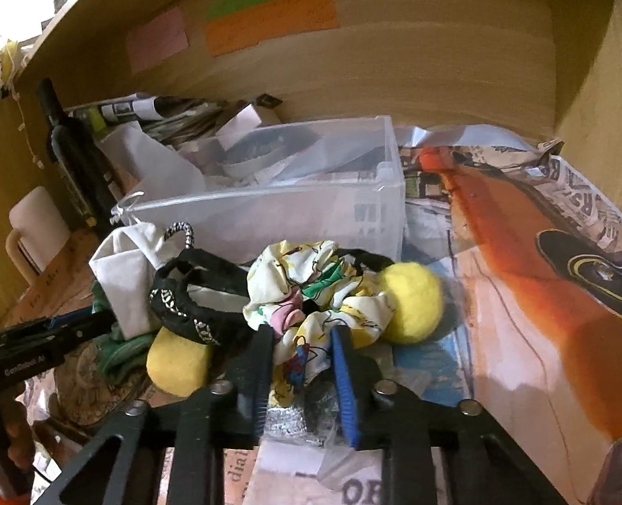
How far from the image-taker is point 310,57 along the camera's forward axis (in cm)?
32.6

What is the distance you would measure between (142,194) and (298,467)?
0.278 metres

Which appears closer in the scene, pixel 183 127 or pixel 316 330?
pixel 316 330

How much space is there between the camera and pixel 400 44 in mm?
283

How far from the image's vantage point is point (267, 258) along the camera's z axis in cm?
13.1

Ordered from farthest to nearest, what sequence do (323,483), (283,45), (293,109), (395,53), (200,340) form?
1. (293,109)
2. (283,45)
3. (395,53)
4. (200,340)
5. (323,483)

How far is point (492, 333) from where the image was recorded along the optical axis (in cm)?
14.1

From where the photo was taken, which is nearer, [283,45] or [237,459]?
[237,459]

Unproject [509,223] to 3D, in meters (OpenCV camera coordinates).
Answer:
(0.192, -0.031, 0.222)

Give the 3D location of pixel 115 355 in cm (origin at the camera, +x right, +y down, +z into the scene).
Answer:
(-13.2, 6.9, 14.7)

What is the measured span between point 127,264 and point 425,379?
0.711 feet

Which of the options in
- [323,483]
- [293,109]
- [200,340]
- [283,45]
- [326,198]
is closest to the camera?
[323,483]

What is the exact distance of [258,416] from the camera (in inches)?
2.67

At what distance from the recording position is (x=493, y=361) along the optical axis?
0.126 m

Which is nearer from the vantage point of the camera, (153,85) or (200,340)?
(200,340)

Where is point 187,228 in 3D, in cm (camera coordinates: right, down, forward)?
(-9.8, -2.0, 21.0)

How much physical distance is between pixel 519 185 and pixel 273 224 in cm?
29.7

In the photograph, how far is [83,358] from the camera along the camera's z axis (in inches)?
6.80

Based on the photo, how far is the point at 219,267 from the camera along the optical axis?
17.4 cm

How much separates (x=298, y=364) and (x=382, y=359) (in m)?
0.063

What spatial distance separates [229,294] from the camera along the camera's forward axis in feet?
0.506

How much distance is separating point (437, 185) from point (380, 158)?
0.072 m

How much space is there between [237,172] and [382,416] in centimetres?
35.4
